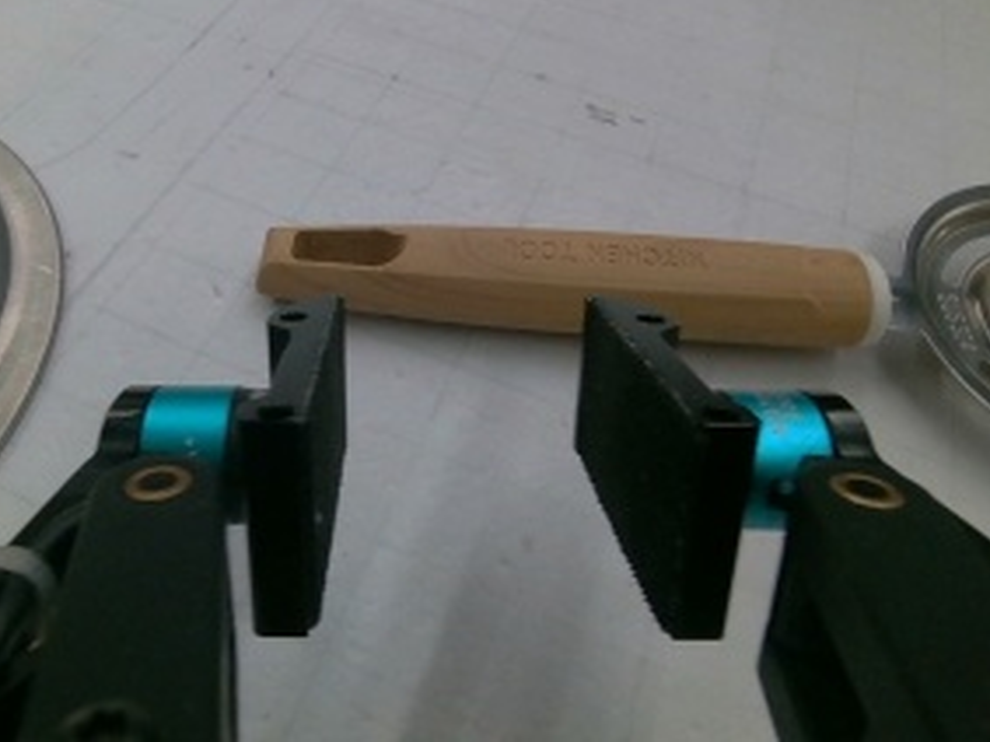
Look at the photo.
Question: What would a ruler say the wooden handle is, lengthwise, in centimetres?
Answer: 12.1 cm

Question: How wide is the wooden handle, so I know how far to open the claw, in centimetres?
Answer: 1.9 cm

